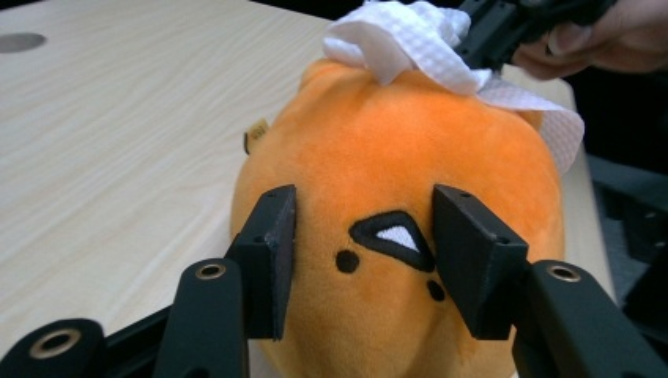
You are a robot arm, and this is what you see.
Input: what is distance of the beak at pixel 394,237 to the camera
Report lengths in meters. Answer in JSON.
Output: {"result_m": 0.091}
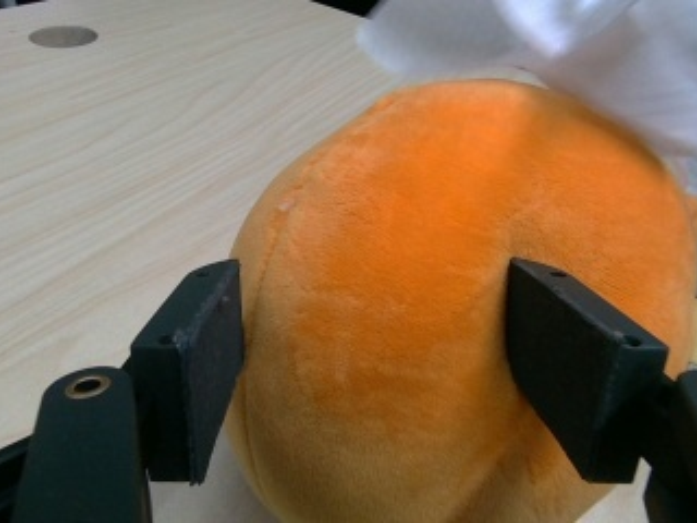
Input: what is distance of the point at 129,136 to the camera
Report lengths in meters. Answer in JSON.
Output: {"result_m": 0.272}
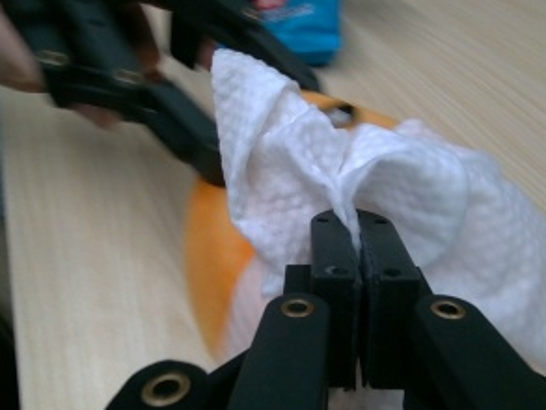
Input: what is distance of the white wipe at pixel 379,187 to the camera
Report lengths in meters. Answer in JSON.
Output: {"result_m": 0.100}
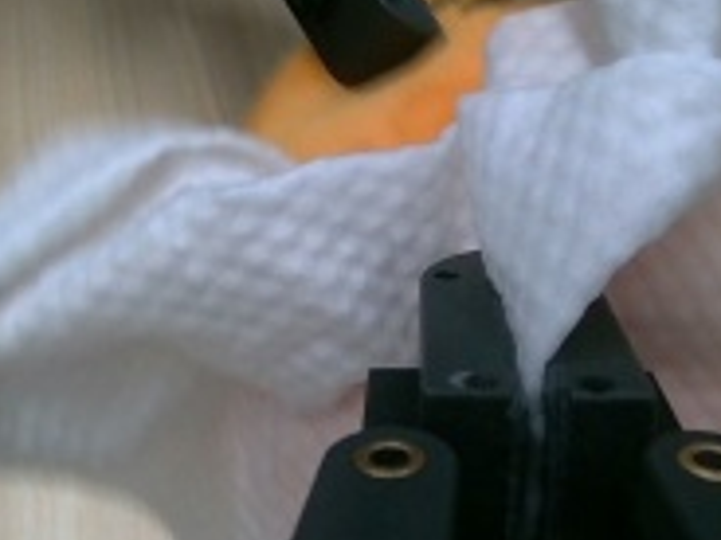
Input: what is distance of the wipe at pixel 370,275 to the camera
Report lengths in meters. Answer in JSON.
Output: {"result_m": 0.105}
